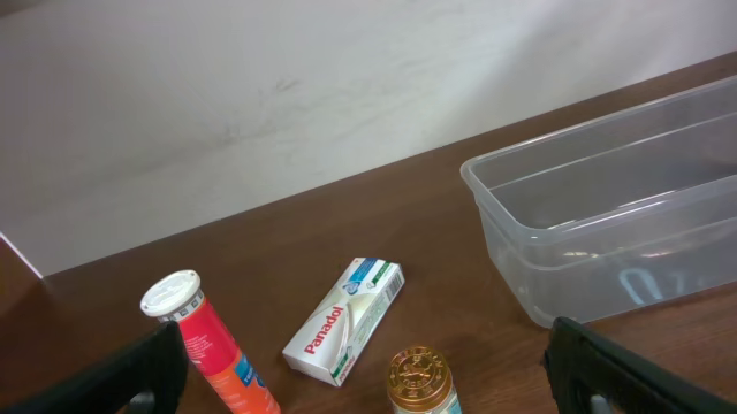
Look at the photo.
- Sweeping upward from the bottom border of the picture, would the white cap at [169, 293] be reached before the small gold-capped jar at [420, 386]?
= no
- To lose sight of the white cap at [169, 293] as quickly as possible by panning, which way should the camera go, right or left?
= right
- If the small gold-capped jar at [420, 386] tows the white cap at [169, 293] behind it, which way is the pair heading in the image, right or left?
= right
